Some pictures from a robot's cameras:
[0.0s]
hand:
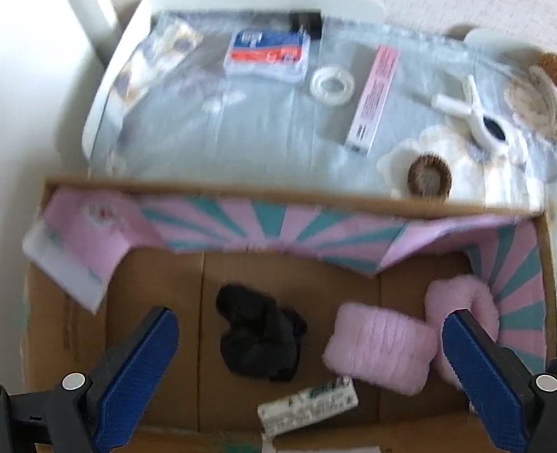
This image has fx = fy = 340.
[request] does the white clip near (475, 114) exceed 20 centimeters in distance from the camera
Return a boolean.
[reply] true
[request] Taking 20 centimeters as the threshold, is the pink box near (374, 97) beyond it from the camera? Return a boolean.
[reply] true
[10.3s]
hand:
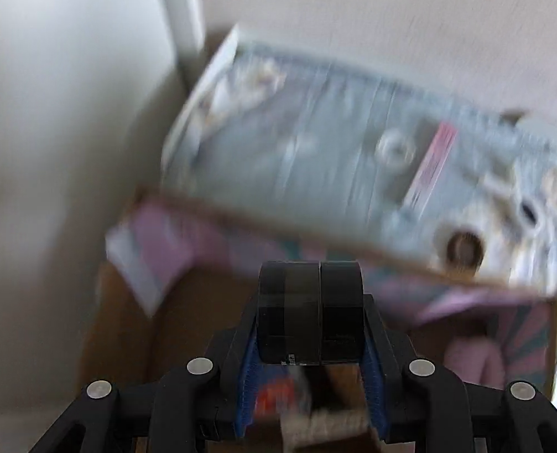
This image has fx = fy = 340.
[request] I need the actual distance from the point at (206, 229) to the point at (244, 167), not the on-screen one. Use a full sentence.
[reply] The estimated distance from the point at (244, 167) to the point at (206, 229) is 11.8 centimeters.
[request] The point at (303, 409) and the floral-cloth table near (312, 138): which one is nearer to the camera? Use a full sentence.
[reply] Between the point at (303, 409) and the floral-cloth table near (312, 138), the one that comes first in depth is the point at (303, 409).
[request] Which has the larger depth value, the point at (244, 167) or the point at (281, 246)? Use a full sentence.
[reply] Checking the point at (244, 167) against the point at (281, 246), the farther from the camera turns out to be the point at (244, 167).
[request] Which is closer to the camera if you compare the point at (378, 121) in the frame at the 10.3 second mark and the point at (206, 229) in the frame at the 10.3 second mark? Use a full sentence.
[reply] Comparing how far the point at (378, 121) in the frame at the 10.3 second mark and the point at (206, 229) in the frame at the 10.3 second mark are from the camera, the nearer is the point at (206, 229) in the frame at the 10.3 second mark.
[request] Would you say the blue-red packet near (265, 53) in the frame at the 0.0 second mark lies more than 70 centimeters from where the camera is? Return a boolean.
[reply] false
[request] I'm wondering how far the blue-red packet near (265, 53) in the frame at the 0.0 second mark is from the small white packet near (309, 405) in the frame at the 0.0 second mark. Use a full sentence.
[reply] The distance of the small white packet near (309, 405) in the frame at the 0.0 second mark from the blue-red packet near (265, 53) in the frame at the 0.0 second mark is about 30.8 centimeters.
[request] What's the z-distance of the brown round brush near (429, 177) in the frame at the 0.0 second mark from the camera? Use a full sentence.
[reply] The scene depth at the brown round brush near (429, 177) in the frame at the 0.0 second mark is 27.8 centimeters.
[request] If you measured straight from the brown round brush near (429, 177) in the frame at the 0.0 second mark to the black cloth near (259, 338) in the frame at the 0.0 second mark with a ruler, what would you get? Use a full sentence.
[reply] The actual distance between the brown round brush near (429, 177) in the frame at the 0.0 second mark and the black cloth near (259, 338) in the frame at the 0.0 second mark is close to 19.7 centimeters.
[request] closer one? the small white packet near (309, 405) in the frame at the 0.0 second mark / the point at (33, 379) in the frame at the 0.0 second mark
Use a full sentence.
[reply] The nearer to the camera, of the small white packet near (309, 405) in the frame at the 0.0 second mark and the point at (33, 379) in the frame at the 0.0 second mark, is the point at (33, 379) in the frame at the 0.0 second mark.
